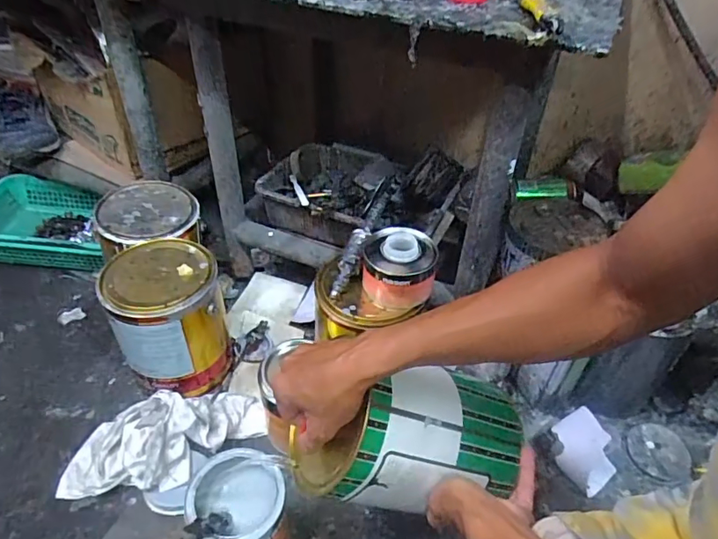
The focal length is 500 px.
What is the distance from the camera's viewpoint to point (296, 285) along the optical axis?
3.238ft

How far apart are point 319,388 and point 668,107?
80.1cm

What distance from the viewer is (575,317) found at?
1.336 feet

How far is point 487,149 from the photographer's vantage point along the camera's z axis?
0.61m

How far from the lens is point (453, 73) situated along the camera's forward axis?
64.6 cm

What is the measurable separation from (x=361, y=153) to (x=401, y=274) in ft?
1.24

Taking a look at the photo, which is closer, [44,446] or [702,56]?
[44,446]

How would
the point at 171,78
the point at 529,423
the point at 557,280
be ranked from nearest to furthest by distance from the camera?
the point at 557,280 → the point at 529,423 → the point at 171,78

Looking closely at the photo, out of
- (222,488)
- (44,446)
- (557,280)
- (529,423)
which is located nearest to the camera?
(557,280)

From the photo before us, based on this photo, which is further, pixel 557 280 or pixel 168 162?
pixel 168 162

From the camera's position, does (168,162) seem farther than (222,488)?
Yes

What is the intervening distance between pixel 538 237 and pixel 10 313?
36.32 inches

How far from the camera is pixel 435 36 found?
1.595ft

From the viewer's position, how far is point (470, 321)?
0.42m

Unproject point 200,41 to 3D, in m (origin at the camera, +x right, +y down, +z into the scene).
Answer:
(-0.217, -0.311, 0.690)

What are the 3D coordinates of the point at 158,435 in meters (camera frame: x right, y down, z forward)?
(-0.267, 0.221, 0.672)

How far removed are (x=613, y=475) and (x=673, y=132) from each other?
1.892ft

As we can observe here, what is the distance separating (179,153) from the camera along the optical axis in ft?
3.19

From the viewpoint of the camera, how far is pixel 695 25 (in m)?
0.77

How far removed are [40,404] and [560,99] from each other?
3.293ft

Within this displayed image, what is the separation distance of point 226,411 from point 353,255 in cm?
30.8

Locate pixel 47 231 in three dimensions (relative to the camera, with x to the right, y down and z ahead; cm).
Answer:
(-62.6, -7.7, 101.3)

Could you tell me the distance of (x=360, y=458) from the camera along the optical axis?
0.46 metres
